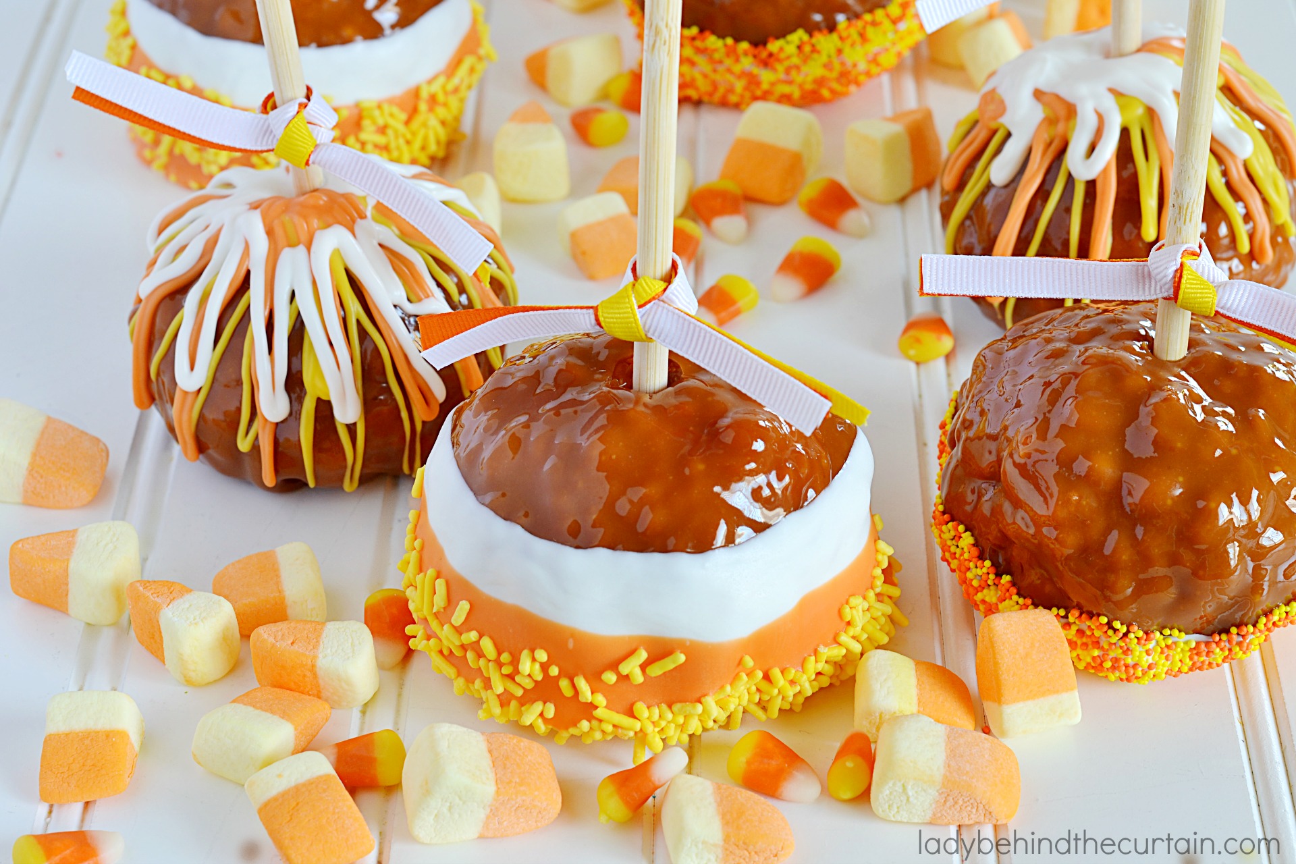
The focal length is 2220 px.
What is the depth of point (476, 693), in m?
0.393
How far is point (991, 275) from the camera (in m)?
0.390
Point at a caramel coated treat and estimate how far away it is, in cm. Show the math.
Location: (636, 451)
Endpoints: (453, 428), (835, 474)
Size in the image = √((835 - 453)² + (474 - 428)²) = 385 px
Physical size ≈ 6.5 cm
Depth = focal length · physical size / size in the image = 2220 · 6.5 / 385 = 37.5 cm
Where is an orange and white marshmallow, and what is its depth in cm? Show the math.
Location: (477, 785)
Endpoints: (401, 783), (560, 790)
Size in the image = √((560 - 401)² + (790 - 783)²) = 159 px
Physical size ≈ 2.7 cm
Depth = focal length · physical size / size in the image = 2220 · 2.7 / 159 = 37.7 cm
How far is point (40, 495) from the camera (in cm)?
43.8
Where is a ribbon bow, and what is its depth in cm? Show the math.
Location: (644, 324)
Endpoints: (422, 316), (866, 410)
Size in the image = √((866 - 422)² + (410 - 316)²) = 454 px
Physical size ≈ 7.6 cm
Depth = focal length · physical size / size in the image = 2220 · 7.6 / 454 = 37.2 cm
